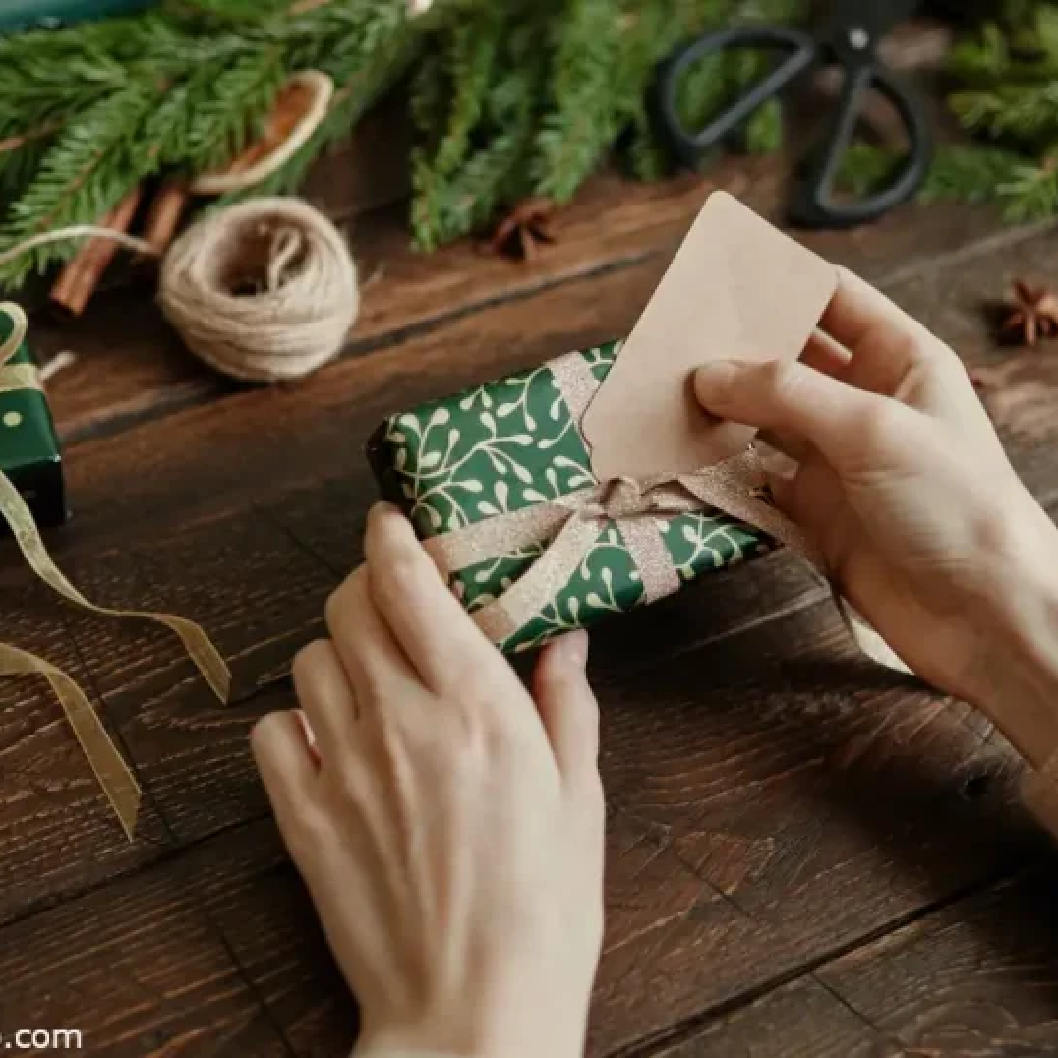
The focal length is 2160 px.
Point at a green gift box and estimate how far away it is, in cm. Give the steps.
Location: (537, 472)
Edge pixels: (384, 423), (754, 557)
Size in the image = √((754 - 384)² + (557 - 423)²) = 394 px
Actual size ≈ 10.5 cm
Depth = focal length × actual size / size in the image = 2160 × 10.5 / 394 = 57.6 cm
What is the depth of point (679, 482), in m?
0.585
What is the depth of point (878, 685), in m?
0.615
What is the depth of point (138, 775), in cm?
58.4
